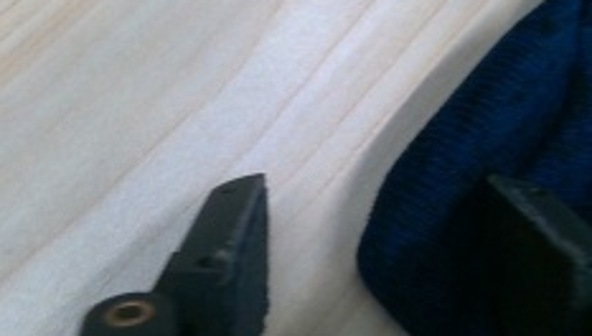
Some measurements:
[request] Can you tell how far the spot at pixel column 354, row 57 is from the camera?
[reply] Roughly 131 mm
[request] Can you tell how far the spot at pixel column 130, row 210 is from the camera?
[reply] Roughly 115 mm
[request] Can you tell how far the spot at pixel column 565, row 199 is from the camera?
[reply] Roughly 95 mm
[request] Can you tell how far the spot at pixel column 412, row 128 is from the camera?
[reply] Roughly 126 mm
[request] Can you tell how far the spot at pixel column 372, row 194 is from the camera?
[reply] Roughly 119 mm
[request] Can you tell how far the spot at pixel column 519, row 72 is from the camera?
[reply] Roughly 98 mm
